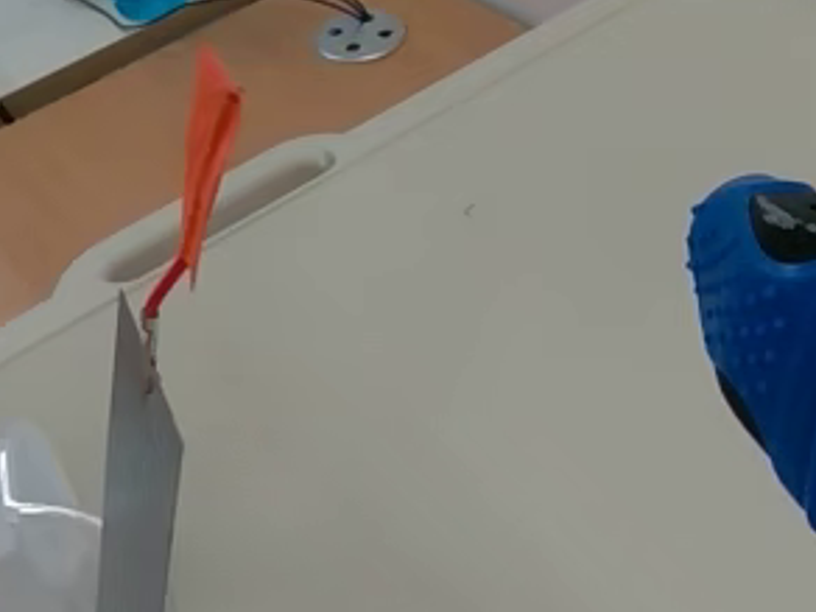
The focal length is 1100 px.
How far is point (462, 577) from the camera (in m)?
0.297
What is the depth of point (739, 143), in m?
0.412
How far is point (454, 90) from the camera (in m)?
0.460
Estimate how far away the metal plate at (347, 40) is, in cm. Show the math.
Physical size ≈ 7.3 cm
Opposite edges: (317, 36), (403, 36)
Size in the image = 403 − 317 = 86 px
Distance from the camera = focal length × physical size / size in the image = 1100 × 7.3 / 86 = 93.4 cm
